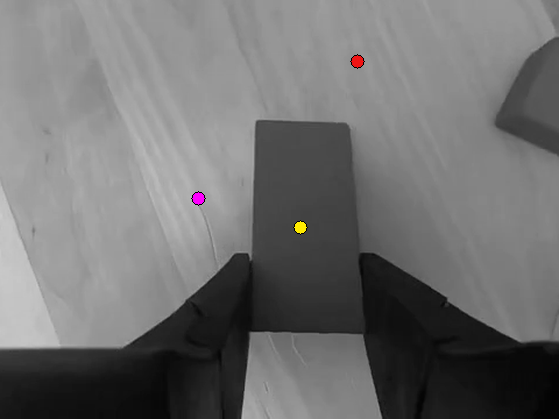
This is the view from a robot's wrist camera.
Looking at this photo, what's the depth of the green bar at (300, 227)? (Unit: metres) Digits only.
0.101

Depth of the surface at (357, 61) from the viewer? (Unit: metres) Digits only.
0.119

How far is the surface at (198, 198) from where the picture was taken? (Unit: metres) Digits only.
0.120

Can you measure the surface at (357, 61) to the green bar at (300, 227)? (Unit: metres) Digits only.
0.058

